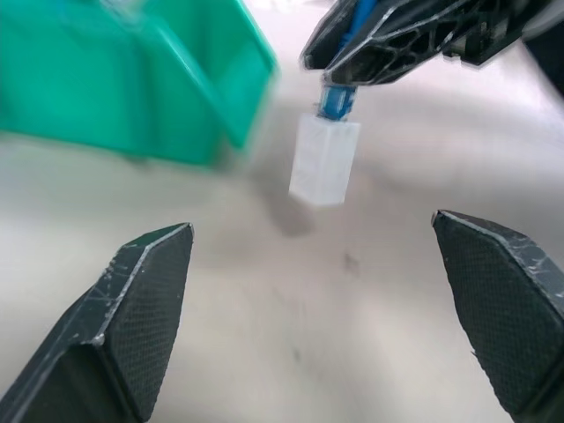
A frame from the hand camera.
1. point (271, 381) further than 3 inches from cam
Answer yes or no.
yes
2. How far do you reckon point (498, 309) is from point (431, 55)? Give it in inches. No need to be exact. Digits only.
4
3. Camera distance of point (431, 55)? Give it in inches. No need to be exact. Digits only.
5
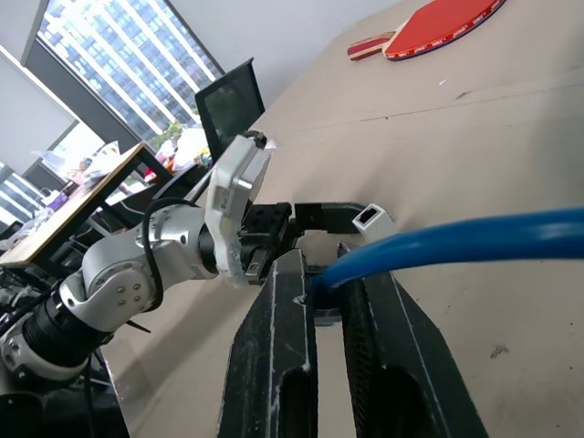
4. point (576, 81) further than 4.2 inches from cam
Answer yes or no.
yes
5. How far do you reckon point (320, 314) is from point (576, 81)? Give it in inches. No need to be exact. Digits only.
11
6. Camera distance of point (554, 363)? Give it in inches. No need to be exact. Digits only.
6
